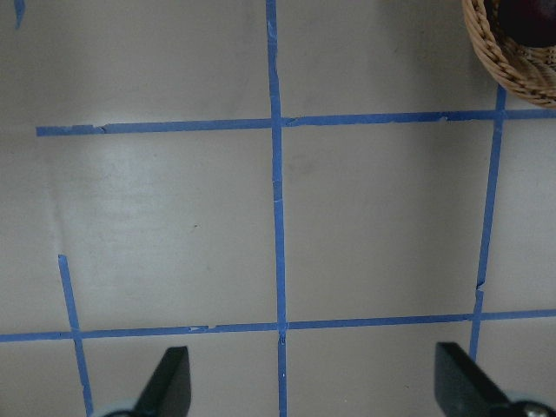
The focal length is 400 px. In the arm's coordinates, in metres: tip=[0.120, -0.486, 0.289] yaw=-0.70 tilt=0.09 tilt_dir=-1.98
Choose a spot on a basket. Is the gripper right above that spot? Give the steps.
Basket: pixel (524, 69)
Going straight down, the gripper lands at: (284, 210)
Offset right in the image ≈ 0.228 m
Offset up in the image ≈ 0.137 m
Image right, in the arm's axes = (cos(yaw), sin(yaw)) = (cos(-0.70), sin(-0.70)) = (0.765, -0.644)
Image up, in the arm's axes = (-sin(yaw), cos(yaw)) = (0.644, 0.765)
Move = offset right * image right + offset up * image up = 0.228 * (0.765, -0.644) + 0.137 * (0.644, 0.765) = (0.263, -0.042) m
Target = tip + move = (0.120, -0.486) + (0.263, -0.042) = (0.383, -0.528) m
Length of the move = sqrt(0.263^2 + (-0.042)^2) = 0.266 m
Lined up (within 0.02 m)? 0.266 >= 0.02, so no
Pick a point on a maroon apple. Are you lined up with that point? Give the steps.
Maroon apple: pixel (527, 21)
Going straight down, the gripper lands at: (284, 210)
Offset right in the image ≈ 0.209 m
Offset up in the image ≈ 0.173 m
Image right, in the arm's axes = (cos(yaw), sin(yaw)) = (cos(-0.70), sin(-0.70)) = (0.765, -0.644)
Image up, in the arm's axes = (-sin(yaw), cos(yaw)) = (0.644, 0.765)
Move = offset right * image right + offset up * image up = 0.209 * (0.765, -0.644) + 0.173 * (0.644, 0.765) = (0.271, -0.002) m
Target = tip + move = (0.120, -0.486) + (0.271, -0.002) = (0.391, -0.488) m
Length of the move = sqrt(0.271^2 + (-0.002)^2) = 0.271 m
Lined up (within 0.02 m)? 0.271 >= 0.02, so no
